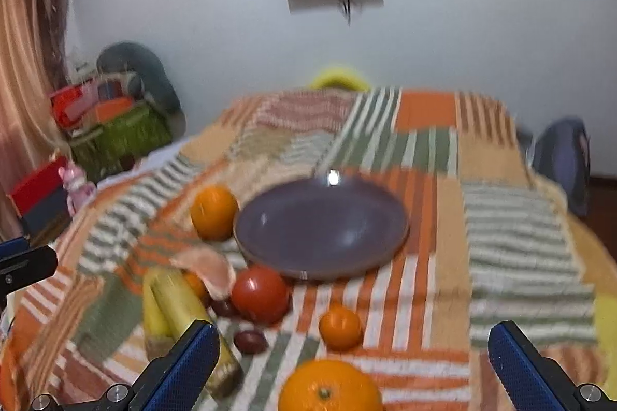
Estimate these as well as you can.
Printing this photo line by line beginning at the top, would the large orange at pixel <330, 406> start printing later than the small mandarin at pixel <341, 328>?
Yes.
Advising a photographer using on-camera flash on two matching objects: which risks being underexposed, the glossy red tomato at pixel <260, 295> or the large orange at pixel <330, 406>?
The glossy red tomato.
